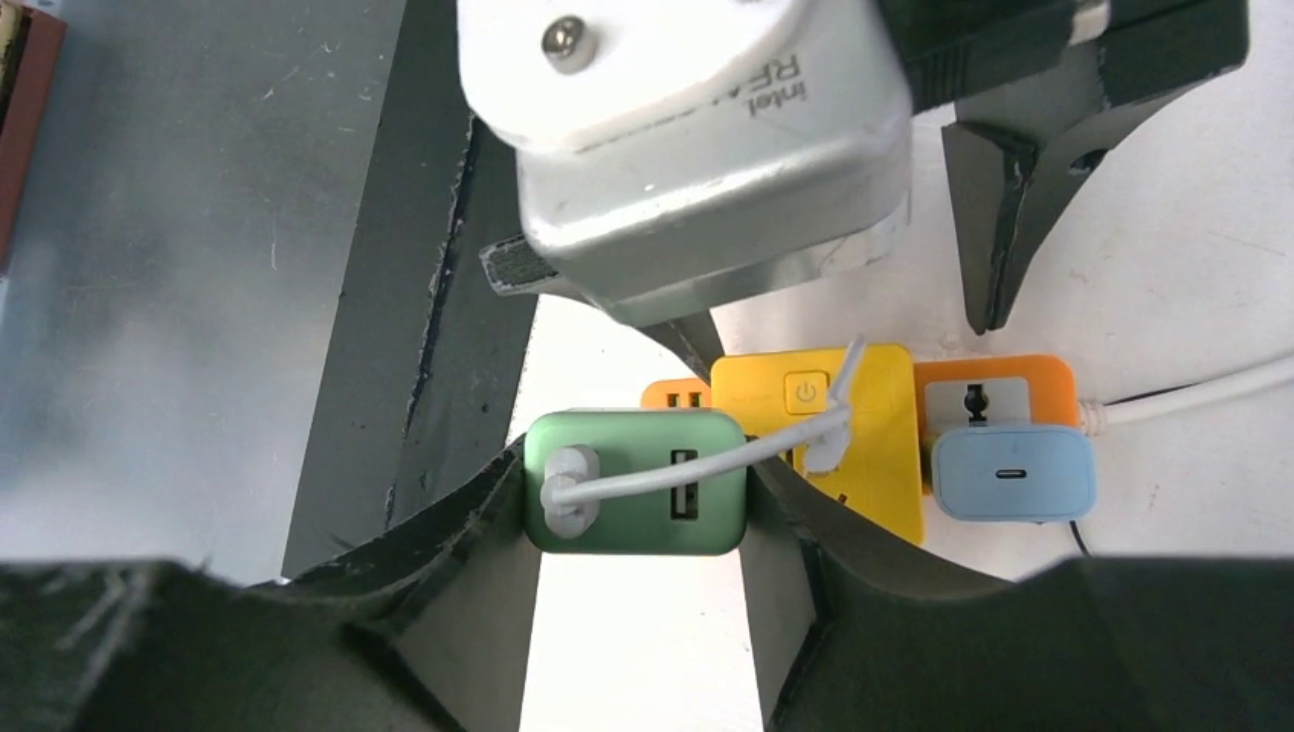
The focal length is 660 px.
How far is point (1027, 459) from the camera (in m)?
0.186
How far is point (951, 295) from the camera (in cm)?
26.1
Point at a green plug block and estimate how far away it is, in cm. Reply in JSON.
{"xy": [685, 519], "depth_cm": 12.0}
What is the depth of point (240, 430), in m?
0.399
